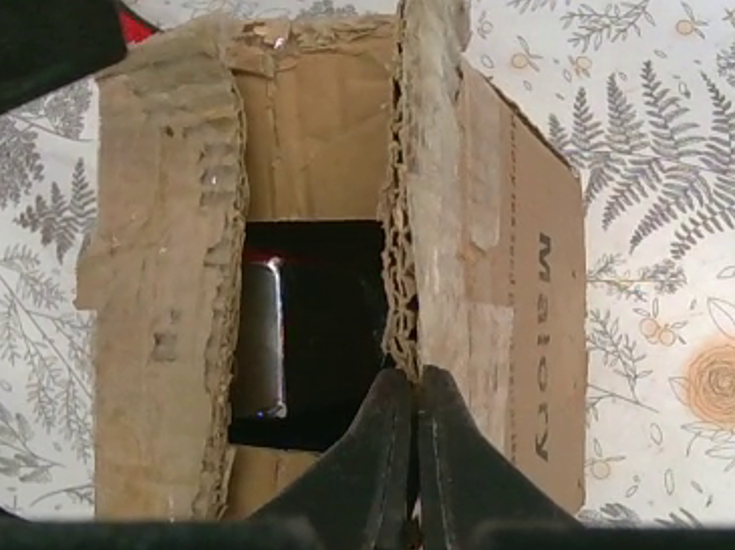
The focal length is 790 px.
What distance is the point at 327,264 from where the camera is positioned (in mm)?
216

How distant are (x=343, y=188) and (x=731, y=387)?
27.3 cm

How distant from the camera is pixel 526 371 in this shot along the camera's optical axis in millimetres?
227

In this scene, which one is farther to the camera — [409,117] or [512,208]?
[512,208]

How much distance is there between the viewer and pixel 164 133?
0.212 m

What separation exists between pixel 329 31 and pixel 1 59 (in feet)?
0.297

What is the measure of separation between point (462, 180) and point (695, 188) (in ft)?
0.915

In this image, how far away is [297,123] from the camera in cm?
21.0

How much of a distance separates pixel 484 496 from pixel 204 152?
0.466 ft

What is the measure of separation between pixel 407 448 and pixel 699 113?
357mm

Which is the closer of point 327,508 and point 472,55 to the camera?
point 327,508

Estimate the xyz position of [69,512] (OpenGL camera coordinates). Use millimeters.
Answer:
(-166, -133, -451)

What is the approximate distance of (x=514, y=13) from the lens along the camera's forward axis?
0.427 meters

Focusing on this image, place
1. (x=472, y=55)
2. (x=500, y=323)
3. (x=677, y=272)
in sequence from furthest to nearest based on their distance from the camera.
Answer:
1. (x=472, y=55)
2. (x=677, y=272)
3. (x=500, y=323)

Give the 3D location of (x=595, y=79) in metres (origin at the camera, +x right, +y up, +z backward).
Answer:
(0.121, 0.104, -0.415)

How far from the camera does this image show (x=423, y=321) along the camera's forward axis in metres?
0.138

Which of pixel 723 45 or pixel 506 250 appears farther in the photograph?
pixel 723 45

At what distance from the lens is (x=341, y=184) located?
20.8 cm

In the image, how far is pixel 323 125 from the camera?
20.8cm

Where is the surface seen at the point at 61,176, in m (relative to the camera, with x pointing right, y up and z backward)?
(-0.176, 0.057, -0.471)

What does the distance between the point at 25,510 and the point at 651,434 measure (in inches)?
13.68

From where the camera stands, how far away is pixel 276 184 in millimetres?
212

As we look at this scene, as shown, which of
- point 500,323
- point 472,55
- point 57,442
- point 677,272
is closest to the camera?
point 500,323
